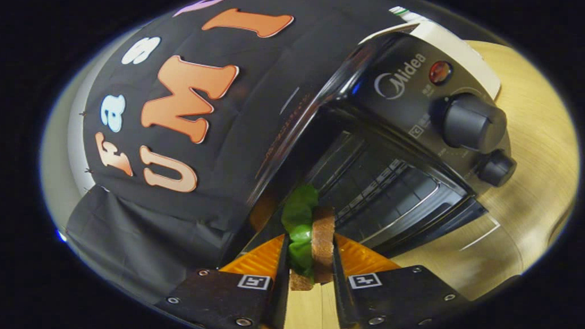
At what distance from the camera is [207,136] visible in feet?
1.788

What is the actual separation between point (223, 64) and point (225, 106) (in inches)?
5.61

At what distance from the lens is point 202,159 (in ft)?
1.992

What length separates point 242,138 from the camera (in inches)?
22.20

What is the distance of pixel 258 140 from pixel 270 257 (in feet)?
1.657

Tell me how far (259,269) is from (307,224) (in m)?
0.050

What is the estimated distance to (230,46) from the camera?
1.233 feet

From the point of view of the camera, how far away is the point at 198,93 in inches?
17.67

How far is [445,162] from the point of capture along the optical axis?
0.306 ft

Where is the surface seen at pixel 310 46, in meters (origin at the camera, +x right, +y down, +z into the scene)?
(0.039, -0.362, 0.396)

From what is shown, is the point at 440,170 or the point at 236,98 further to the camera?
the point at 236,98

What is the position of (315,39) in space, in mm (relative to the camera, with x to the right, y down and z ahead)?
(50, -386, 384)

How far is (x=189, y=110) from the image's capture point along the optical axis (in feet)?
1.576

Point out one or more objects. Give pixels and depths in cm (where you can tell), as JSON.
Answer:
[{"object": "toaster oven", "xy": [395, 148]}, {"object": "sandwich", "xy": [314, 239], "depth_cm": 11.0}]

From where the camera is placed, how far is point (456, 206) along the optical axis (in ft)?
0.397

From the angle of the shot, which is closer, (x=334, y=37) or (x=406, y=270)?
(x=406, y=270)

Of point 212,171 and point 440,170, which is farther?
point 212,171
